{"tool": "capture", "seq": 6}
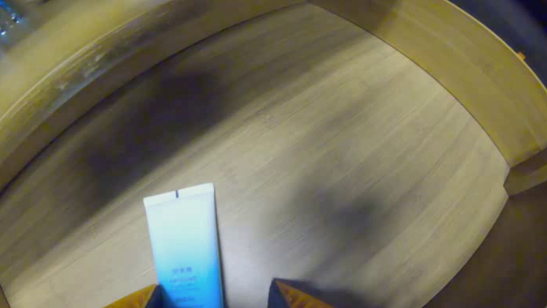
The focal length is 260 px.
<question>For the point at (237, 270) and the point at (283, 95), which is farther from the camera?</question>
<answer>the point at (283, 95)</answer>
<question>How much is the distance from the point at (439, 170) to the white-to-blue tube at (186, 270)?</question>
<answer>19.9 cm</answer>
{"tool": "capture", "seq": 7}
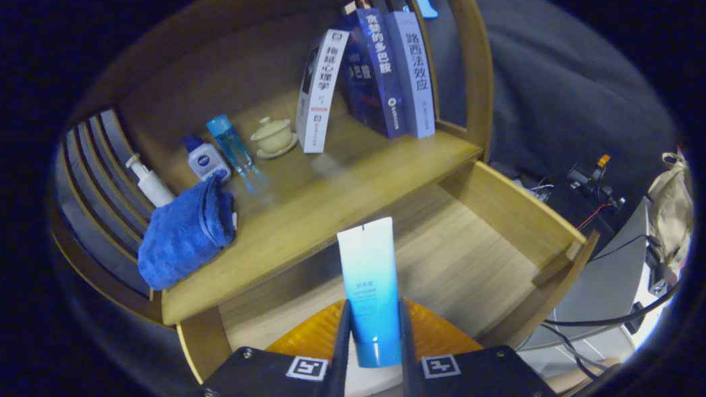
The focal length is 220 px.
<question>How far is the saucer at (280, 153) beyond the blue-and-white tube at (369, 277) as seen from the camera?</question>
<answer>24.7 cm</answer>
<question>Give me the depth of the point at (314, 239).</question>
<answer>22.2 cm</answer>
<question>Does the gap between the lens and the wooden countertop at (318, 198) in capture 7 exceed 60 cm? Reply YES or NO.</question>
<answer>NO</answer>
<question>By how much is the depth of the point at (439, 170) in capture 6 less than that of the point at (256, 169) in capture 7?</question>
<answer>21.3 cm</answer>
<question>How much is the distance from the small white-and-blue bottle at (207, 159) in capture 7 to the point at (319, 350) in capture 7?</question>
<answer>41.0 cm</answer>
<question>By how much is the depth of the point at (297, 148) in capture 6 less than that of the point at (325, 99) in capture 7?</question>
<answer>12.6 cm</answer>
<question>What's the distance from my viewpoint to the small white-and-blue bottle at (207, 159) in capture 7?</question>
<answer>34.5 cm</answer>
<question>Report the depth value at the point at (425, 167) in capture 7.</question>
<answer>26.9 cm</answer>
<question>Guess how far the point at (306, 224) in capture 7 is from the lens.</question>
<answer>24.2 cm</answer>
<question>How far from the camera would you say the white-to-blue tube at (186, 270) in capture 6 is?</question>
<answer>12.9 cm</answer>
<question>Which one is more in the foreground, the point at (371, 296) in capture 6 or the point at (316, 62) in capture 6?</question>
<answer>the point at (371, 296) in capture 6</answer>
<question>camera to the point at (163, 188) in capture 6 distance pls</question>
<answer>16.5 cm</answer>
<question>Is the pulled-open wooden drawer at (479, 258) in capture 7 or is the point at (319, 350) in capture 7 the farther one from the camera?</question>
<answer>the pulled-open wooden drawer at (479, 258) in capture 7</answer>
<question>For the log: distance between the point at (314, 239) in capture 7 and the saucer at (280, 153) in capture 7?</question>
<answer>23.8 cm</answer>
